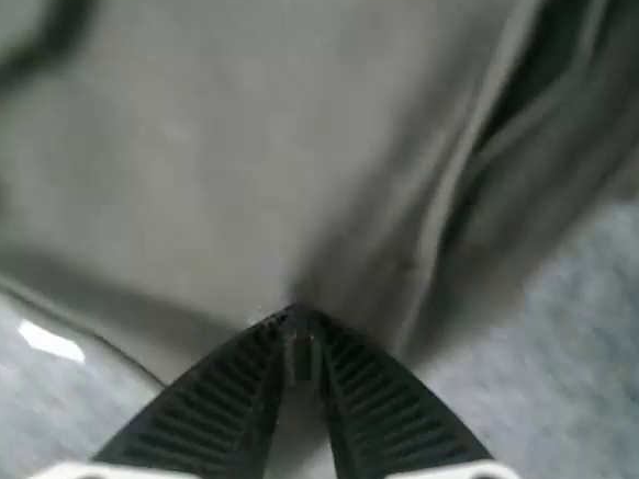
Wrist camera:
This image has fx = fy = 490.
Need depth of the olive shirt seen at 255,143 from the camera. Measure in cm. 13 cm.
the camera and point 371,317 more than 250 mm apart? No.
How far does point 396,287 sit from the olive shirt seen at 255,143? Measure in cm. 6 cm.
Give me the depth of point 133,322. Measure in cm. 15 cm.
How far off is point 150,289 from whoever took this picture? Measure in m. 0.15 m.
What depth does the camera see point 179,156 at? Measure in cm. 13 cm.
